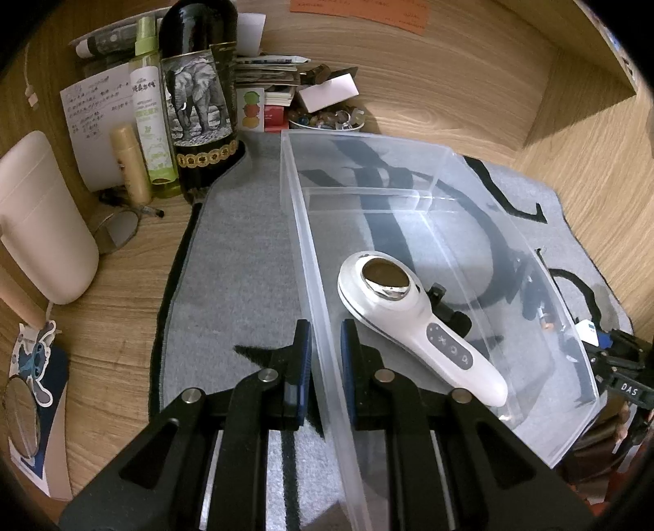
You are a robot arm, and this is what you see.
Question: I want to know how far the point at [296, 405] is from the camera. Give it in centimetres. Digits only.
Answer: 6.5

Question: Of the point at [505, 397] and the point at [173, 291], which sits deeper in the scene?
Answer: point at [173, 291]

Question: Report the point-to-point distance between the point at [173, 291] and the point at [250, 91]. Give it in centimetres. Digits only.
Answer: 21.8

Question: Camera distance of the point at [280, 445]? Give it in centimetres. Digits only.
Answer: 11.2

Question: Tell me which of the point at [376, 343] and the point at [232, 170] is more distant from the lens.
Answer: point at [232, 170]

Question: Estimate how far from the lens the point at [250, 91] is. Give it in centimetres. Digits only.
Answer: 21.7

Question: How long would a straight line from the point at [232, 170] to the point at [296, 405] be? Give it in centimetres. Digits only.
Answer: 21.9

